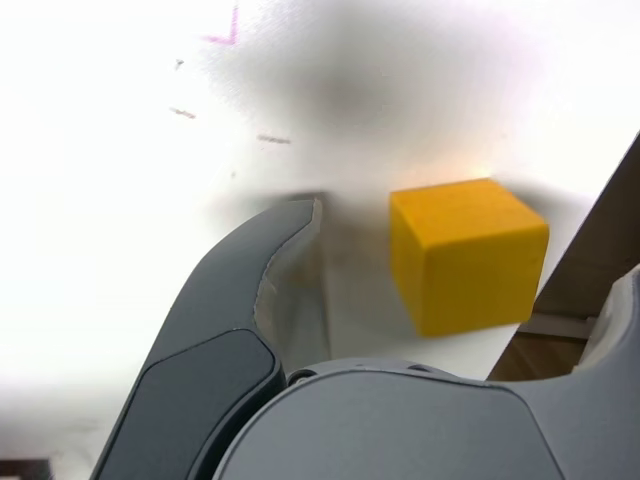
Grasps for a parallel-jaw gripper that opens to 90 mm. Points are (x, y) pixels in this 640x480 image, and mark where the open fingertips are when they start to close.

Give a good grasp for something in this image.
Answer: [[365, 241], [529, 176]]

